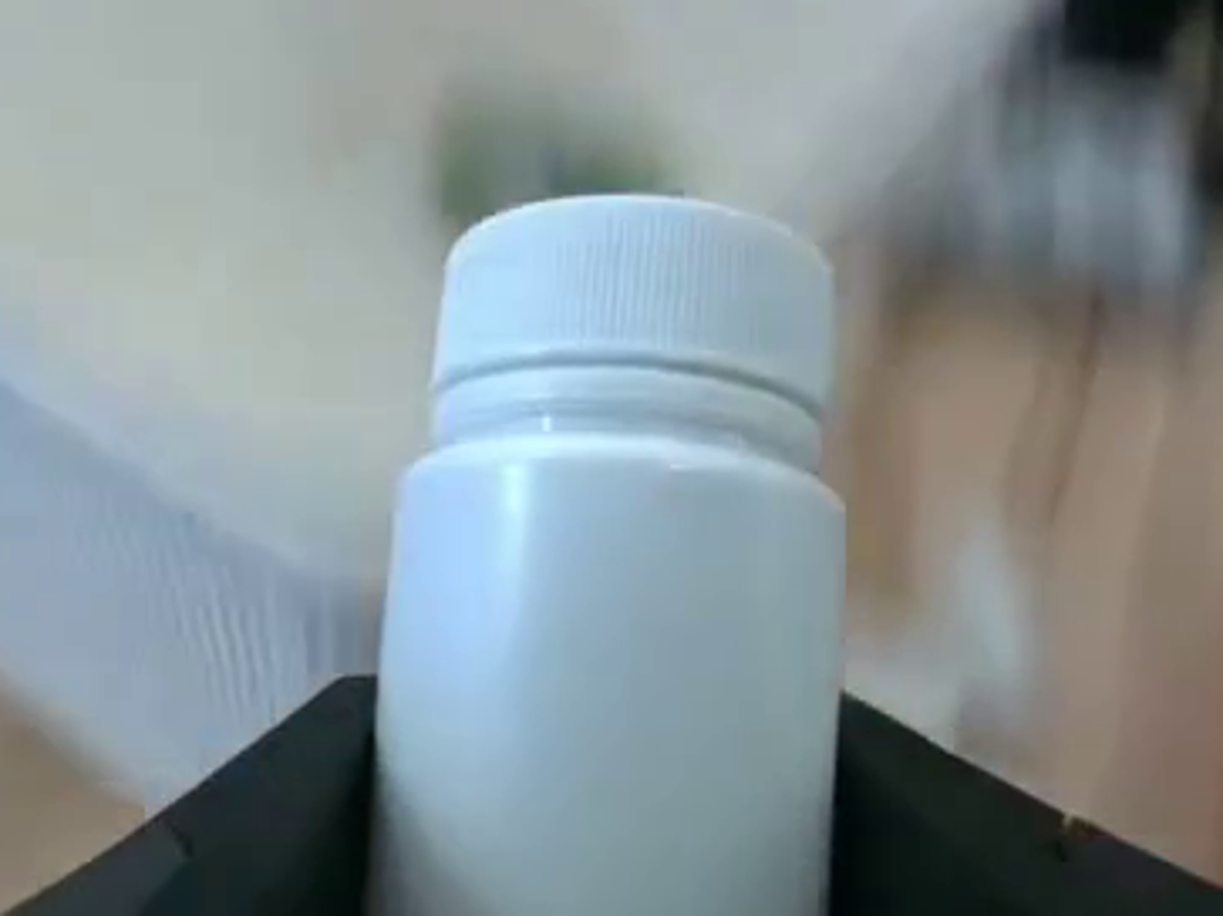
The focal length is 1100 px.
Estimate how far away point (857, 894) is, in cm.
8.5
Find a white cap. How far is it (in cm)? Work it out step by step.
Position in the image: (675, 284)
Edges: (634, 362), (646, 198)
Size in pixels = √((646 − 634)² + (362 − 198)²) = 164 px
Physical size ≈ 1.4 cm
Distance from the camera = focal length × physical size ÷ size in pixels = 1100 × 1.4 ÷ 164 = 9.4 cm
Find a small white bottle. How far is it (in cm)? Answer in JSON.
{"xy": [614, 594], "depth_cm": 8.1}
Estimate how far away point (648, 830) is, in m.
0.078
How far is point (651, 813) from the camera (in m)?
0.079
